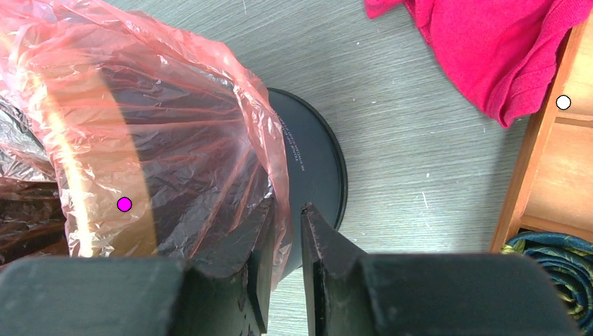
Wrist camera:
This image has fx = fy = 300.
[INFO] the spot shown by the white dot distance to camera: 0.24 m
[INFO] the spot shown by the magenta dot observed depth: 0.11 m
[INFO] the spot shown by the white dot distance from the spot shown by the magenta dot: 0.32 m
